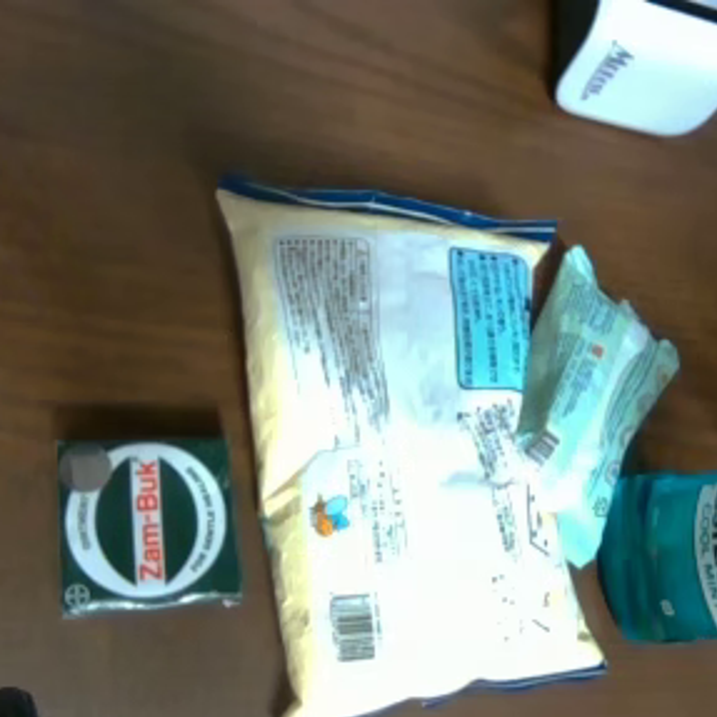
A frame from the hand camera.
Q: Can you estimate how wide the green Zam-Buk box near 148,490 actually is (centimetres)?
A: 5.7 centimeters.
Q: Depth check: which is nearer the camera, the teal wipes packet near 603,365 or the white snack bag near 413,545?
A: The white snack bag.
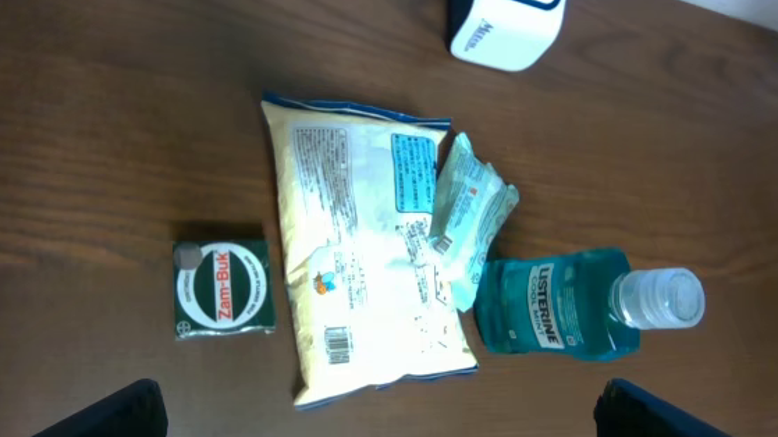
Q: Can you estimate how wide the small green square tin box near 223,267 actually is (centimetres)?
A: 5.9 centimeters.
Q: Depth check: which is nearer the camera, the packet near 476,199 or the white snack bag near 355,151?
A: The white snack bag.
